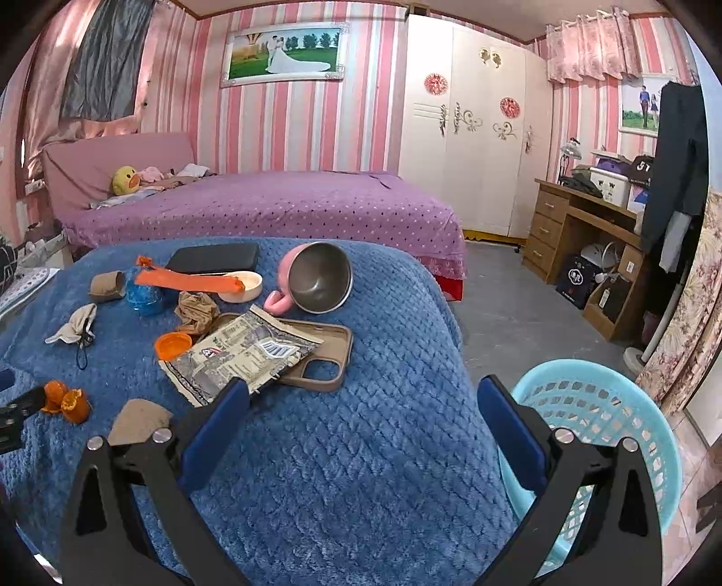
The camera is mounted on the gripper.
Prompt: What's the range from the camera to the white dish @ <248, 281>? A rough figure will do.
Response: ~332mm

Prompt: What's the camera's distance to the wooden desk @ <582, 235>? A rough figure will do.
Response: ~1526mm

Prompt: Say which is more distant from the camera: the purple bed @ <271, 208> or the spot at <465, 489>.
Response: the purple bed @ <271, 208>

